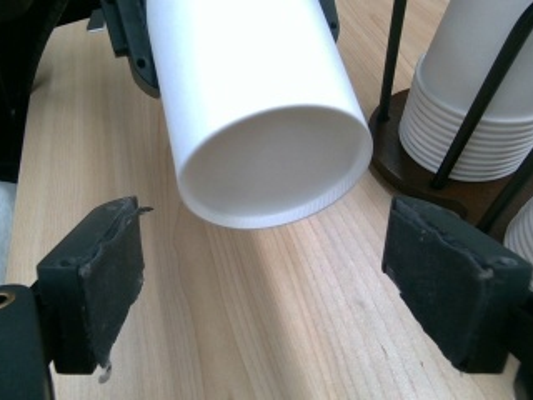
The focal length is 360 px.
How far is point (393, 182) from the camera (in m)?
0.233
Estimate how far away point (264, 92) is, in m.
0.089
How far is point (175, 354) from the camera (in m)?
0.195
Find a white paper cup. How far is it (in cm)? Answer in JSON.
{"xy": [270, 134], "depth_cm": 9.6}
